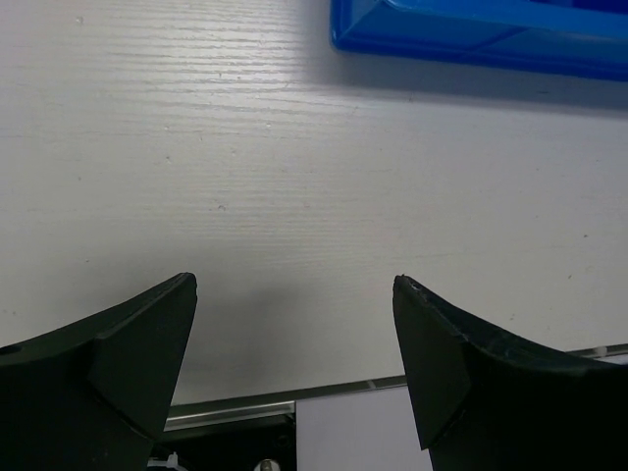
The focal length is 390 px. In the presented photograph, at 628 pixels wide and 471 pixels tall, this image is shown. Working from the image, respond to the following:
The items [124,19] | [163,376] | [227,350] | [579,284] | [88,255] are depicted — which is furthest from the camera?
[579,284]

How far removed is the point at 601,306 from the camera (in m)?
0.324

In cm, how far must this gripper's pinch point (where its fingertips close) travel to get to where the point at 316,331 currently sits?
13.2

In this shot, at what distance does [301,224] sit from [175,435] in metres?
0.167

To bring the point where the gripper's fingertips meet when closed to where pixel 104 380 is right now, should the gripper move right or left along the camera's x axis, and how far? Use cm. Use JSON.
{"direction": "left", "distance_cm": 4.0}

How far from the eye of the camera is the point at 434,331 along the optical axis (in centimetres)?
9.9

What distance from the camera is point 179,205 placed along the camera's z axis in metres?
0.234

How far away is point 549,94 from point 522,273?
5.23 inches

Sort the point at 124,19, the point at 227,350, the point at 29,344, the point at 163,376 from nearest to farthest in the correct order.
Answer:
the point at 29,344
the point at 163,376
the point at 124,19
the point at 227,350

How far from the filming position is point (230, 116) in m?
0.229

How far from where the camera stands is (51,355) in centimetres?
7.1

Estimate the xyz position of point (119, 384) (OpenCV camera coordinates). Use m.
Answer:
(-0.045, 0.035, 0.092)

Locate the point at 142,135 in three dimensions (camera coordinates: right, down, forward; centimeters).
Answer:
(-9.5, -6.0, 22.1)

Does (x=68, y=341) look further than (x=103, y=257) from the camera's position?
No

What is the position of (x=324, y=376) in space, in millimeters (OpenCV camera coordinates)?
(13, 100, 280)

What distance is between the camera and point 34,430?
65 mm

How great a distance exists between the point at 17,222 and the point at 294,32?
0.194 m

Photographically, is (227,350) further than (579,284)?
No

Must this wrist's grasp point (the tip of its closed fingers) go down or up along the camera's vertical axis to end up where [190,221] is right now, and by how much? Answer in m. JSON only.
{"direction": "up", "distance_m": 0.028}

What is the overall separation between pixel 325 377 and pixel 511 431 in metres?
0.230

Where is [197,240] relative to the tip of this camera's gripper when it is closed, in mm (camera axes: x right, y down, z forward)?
(-63, -16, 91)

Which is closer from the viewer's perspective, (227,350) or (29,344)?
(29,344)

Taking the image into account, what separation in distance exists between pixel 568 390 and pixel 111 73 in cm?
24.3

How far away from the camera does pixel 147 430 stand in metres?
0.107

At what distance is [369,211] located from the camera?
261 mm

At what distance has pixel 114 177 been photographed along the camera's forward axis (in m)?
0.223

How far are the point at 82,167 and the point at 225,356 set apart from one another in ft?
0.483
